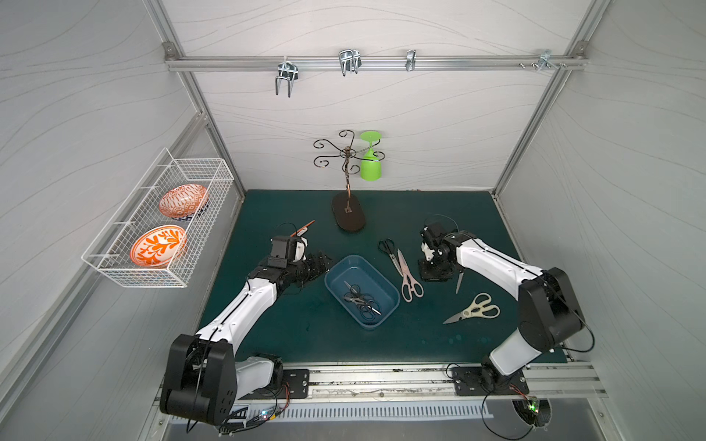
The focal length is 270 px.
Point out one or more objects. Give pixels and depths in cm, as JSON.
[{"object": "black scissors large", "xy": [386, 244], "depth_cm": 104.8}, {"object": "cream handled kitchen scissors", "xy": [454, 318], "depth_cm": 86.7}, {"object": "white wire basket", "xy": [160, 237], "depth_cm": 64.9}, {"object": "copper cup holder stand", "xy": [348, 210], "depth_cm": 114.7}, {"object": "aluminium base rail", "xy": [331, 383], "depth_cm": 76.7}, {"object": "green plastic goblet", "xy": [370, 165], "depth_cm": 100.7}]
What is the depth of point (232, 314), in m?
0.490
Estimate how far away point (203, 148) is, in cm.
97.8
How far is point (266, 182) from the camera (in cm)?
121.7
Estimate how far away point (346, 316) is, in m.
0.827
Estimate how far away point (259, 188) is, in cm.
123.2
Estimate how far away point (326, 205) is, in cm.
114.8
